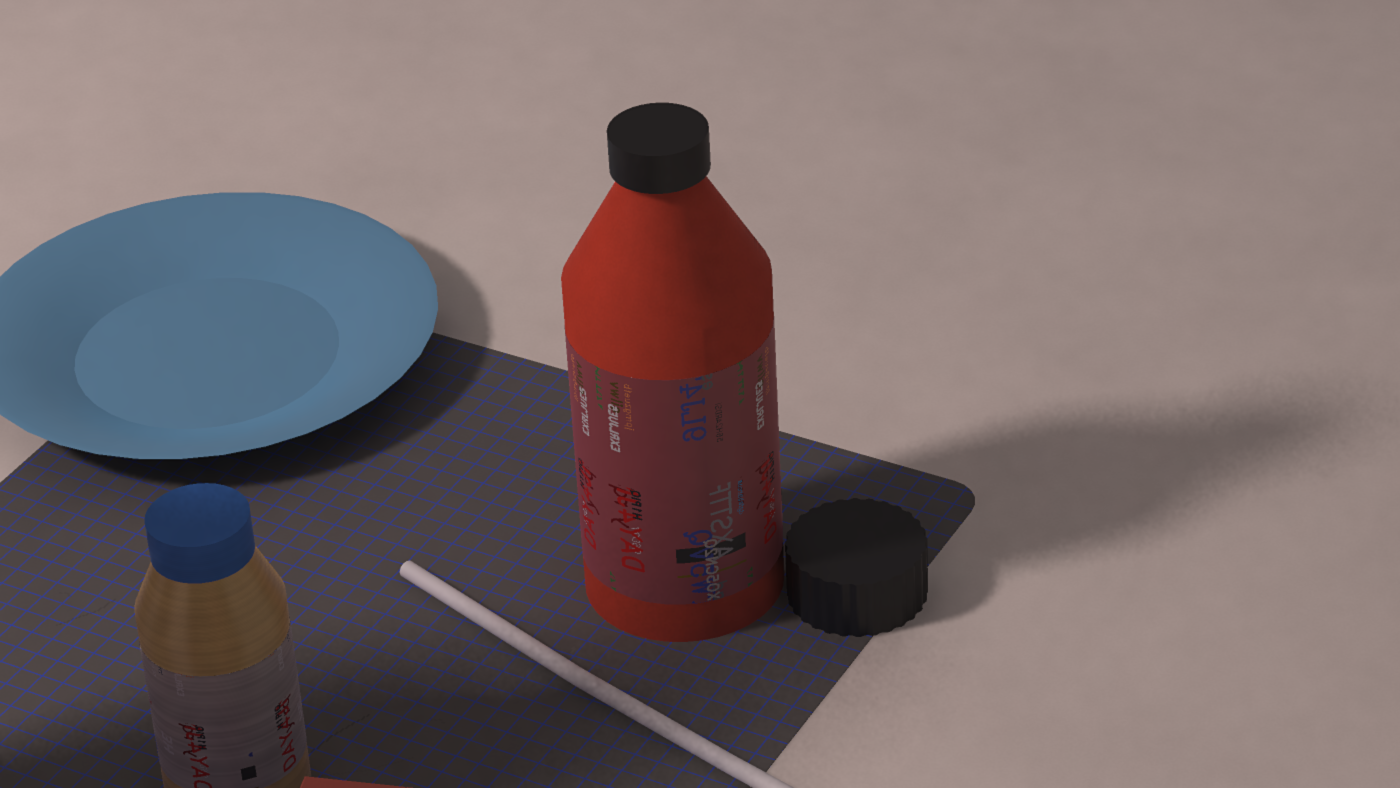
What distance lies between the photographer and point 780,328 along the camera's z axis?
4.331 ft

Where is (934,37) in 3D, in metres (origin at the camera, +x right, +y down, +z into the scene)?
(0.091, -0.139, 1.478)

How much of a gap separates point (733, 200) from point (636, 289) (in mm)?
280

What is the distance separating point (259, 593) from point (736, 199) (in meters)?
0.360

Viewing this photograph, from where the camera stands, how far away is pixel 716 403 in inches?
44.57

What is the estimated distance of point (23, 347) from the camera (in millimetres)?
1310

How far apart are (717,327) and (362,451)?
7.80 inches

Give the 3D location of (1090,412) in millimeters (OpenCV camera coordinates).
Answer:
(131, 6, 1271)

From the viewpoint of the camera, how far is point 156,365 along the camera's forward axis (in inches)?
51.61

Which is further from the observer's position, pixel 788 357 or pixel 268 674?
pixel 788 357

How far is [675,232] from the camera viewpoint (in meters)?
1.111

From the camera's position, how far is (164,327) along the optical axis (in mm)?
1330

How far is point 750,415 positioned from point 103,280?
1.010ft

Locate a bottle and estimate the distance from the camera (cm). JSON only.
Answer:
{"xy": [673, 392], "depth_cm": 112.6}

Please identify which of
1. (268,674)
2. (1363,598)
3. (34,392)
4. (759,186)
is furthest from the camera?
(759,186)

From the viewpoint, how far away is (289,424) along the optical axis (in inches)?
49.66

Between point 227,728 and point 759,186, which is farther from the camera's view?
point 759,186

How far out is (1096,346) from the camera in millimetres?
1302
